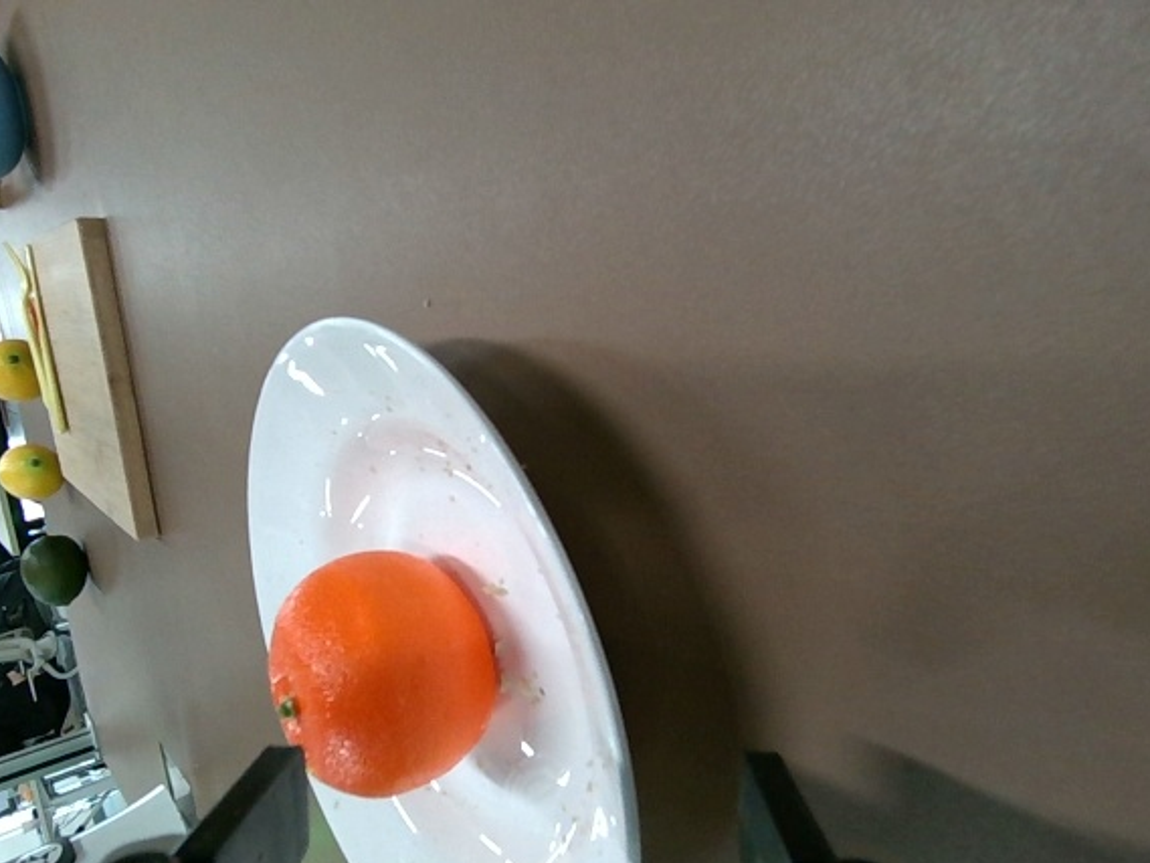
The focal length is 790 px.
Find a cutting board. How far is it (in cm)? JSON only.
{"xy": [102, 445], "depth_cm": 62.8}
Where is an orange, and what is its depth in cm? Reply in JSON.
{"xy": [385, 678], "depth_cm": 22.0}
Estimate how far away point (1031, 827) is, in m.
0.139
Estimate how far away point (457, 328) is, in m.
0.243
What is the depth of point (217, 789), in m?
0.641
